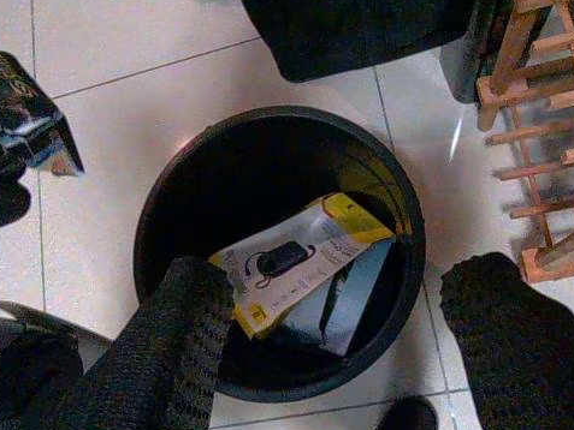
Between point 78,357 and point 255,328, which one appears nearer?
point 78,357

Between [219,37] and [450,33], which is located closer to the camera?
[450,33]

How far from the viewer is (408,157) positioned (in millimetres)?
625

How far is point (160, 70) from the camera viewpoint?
2.474 feet

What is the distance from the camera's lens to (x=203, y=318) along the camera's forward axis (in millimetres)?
84

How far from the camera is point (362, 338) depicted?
48.8 centimetres

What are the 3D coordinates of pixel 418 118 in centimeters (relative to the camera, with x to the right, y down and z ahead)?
(17.2, -12.6, 63.3)

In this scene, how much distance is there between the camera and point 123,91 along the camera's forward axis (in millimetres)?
764

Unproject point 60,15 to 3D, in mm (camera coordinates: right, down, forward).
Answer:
(-370, -328, 827)

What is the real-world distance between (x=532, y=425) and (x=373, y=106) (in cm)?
61.8

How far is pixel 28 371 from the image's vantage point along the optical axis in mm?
332

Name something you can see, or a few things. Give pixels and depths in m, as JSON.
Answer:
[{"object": "yellow-edged retail card", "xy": [299, 255], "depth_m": 0.504}]

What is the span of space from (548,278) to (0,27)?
92.2cm

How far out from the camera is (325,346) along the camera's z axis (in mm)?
498

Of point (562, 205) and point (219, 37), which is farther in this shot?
point (219, 37)

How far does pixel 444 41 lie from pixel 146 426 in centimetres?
64.7

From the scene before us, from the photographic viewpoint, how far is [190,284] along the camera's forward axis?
0.09 m

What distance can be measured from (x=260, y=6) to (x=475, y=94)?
10.95 inches
